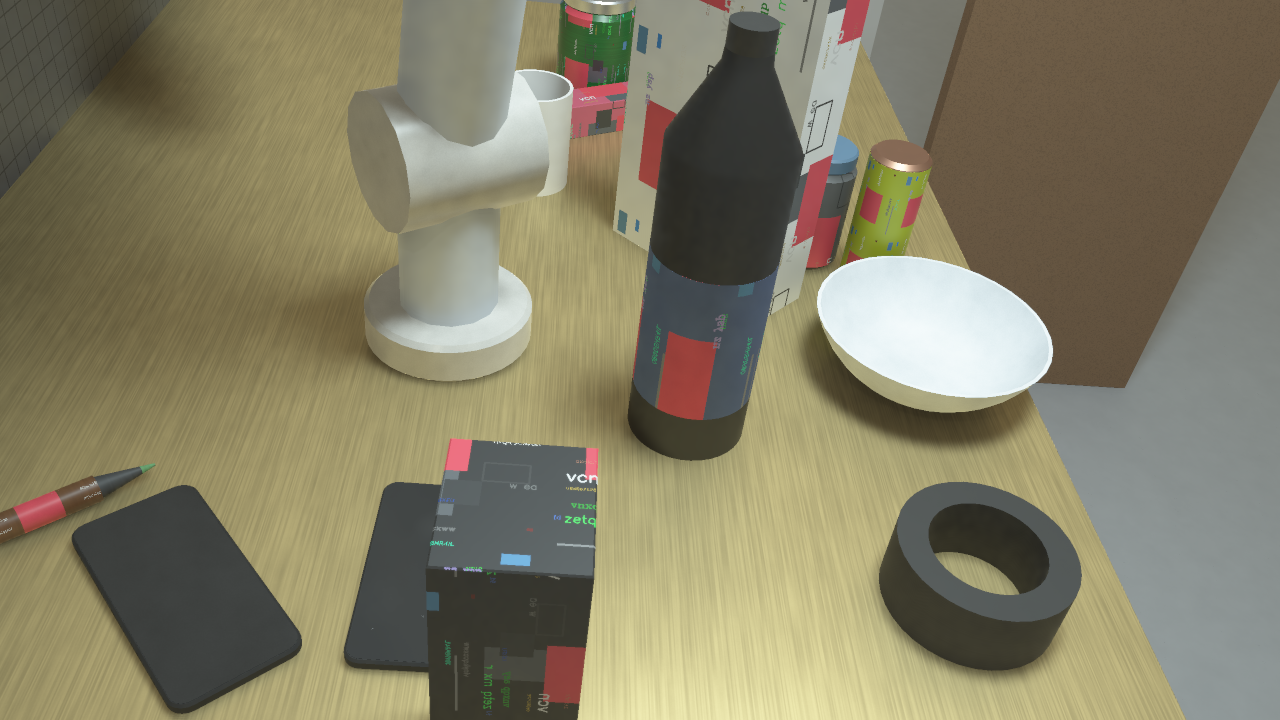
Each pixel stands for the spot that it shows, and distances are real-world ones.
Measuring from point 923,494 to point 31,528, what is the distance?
0.565m

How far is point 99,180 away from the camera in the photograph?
3.259 ft

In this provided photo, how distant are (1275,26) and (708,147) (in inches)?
67.08

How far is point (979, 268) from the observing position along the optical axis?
2.186 meters

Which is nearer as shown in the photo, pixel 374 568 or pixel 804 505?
pixel 374 568

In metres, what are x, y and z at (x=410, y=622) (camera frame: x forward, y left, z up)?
(0.637, 0.136, -0.155)

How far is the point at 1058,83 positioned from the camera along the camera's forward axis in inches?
76.33

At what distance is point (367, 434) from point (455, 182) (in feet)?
0.628

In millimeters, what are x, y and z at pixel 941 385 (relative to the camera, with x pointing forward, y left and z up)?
(878, -246, -21)

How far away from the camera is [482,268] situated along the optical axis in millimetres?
803

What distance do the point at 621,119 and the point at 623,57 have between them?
7.2 cm

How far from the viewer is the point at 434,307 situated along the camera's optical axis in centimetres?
80.9

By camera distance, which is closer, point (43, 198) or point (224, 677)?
point (224, 677)

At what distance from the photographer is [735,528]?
2.413 ft

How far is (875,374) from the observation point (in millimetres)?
804

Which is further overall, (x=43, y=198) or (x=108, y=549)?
(x=43, y=198)

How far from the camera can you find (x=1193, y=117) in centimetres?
198.9
